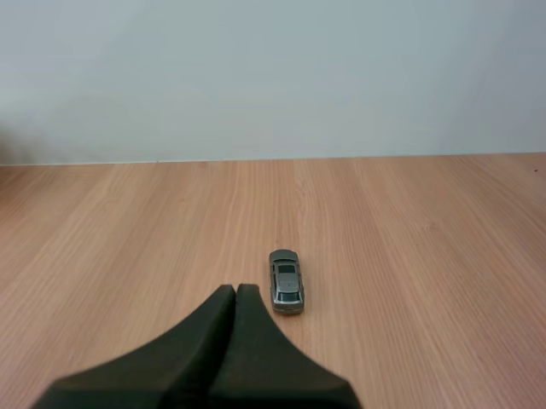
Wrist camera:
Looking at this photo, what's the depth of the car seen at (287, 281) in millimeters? 265
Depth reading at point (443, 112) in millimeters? 448
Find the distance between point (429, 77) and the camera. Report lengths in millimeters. 421
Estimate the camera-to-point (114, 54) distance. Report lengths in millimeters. 405
